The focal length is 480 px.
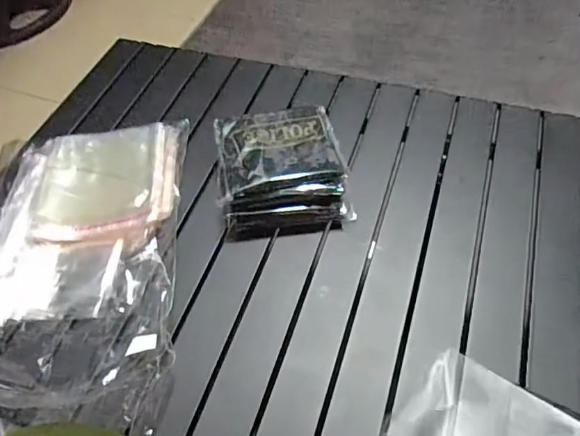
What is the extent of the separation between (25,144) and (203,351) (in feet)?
1.390

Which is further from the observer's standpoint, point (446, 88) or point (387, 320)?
point (446, 88)

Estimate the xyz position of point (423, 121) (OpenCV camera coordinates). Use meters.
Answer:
(0.189, -0.137, 0.688)

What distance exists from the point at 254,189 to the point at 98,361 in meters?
0.243

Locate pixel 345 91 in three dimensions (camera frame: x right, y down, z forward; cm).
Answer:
(8.5, -19.3, 74.1)

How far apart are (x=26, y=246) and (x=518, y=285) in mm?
564

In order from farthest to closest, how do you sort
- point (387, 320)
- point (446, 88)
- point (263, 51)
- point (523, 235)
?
point (263, 51) > point (446, 88) > point (523, 235) > point (387, 320)

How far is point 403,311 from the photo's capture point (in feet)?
1.693

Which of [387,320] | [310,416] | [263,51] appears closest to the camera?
[310,416]

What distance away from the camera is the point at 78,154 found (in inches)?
26.24

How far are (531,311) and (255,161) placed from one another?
348 millimetres

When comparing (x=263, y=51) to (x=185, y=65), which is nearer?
(x=185, y=65)

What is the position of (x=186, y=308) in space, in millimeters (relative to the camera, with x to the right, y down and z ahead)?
(-115, 100, 539)

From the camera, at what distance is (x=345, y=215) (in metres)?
0.585

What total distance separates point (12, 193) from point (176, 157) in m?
0.209

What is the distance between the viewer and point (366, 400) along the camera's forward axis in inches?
18.58

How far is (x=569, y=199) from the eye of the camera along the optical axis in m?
0.594

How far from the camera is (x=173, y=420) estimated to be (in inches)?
18.46

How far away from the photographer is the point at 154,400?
0.461 m

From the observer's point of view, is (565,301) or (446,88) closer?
(565,301)

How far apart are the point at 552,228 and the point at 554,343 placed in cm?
14.5

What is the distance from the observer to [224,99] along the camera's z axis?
738mm

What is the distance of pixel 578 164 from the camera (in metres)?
0.627
